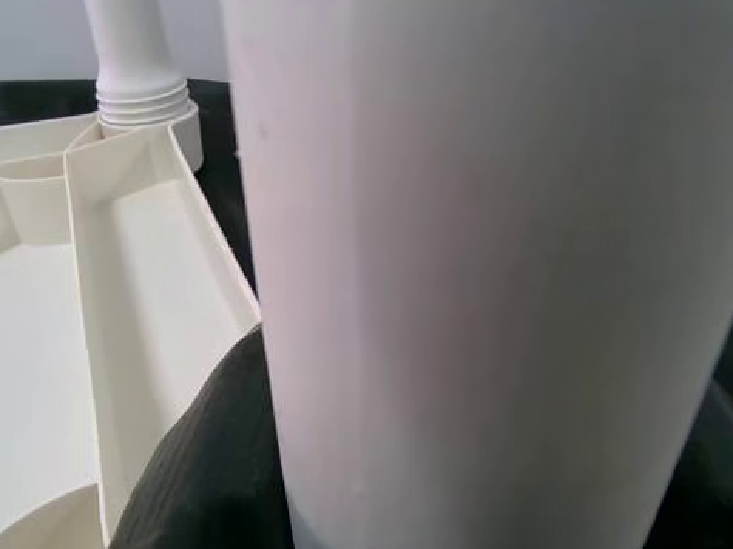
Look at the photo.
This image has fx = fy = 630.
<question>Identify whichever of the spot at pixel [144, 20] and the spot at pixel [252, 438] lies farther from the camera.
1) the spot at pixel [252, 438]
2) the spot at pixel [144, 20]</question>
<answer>2) the spot at pixel [144, 20]</answer>
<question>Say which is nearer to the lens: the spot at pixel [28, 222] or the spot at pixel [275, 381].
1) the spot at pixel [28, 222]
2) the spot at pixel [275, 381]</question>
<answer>2) the spot at pixel [275, 381]</answer>
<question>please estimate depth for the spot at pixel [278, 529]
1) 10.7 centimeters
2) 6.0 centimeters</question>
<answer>2) 6.0 centimeters</answer>
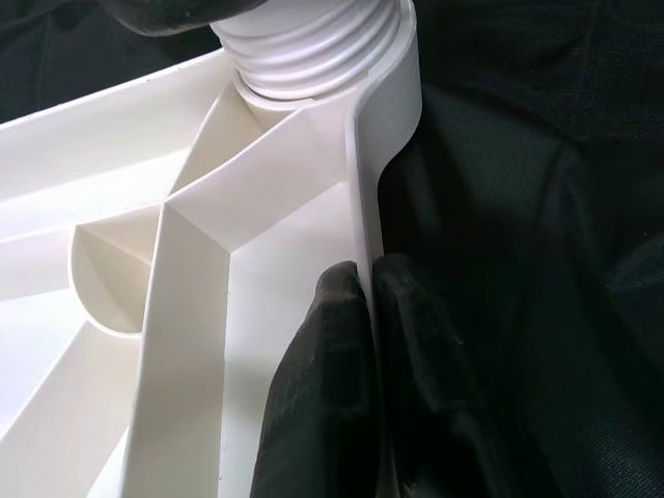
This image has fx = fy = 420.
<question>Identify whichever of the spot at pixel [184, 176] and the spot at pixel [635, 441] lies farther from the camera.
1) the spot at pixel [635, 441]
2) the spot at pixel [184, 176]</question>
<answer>2) the spot at pixel [184, 176]</answer>
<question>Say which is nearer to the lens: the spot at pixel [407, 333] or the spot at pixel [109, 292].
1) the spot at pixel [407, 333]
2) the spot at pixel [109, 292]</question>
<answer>1) the spot at pixel [407, 333]</answer>
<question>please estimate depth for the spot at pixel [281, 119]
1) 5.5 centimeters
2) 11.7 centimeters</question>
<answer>2) 11.7 centimeters</answer>
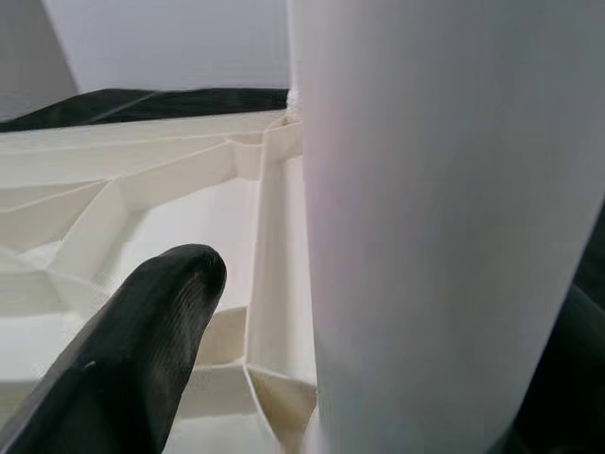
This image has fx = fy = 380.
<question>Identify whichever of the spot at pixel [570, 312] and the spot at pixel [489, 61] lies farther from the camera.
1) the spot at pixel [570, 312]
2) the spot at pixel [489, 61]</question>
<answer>1) the spot at pixel [570, 312]</answer>
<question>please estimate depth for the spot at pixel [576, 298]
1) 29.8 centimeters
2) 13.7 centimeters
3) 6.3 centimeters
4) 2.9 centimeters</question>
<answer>3) 6.3 centimeters</answer>
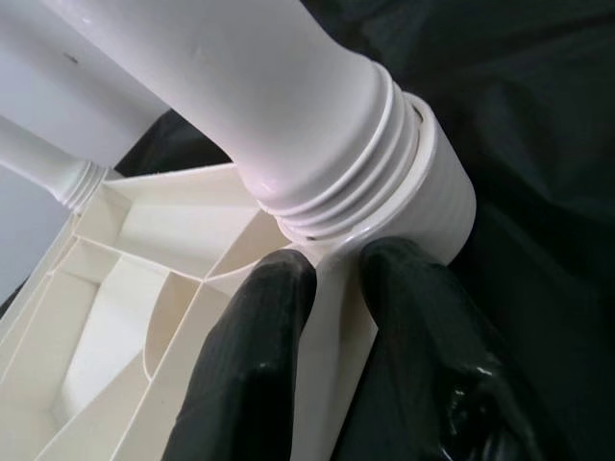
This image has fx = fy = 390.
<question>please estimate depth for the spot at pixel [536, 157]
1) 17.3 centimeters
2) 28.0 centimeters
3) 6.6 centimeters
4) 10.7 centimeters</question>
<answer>4) 10.7 centimeters</answer>
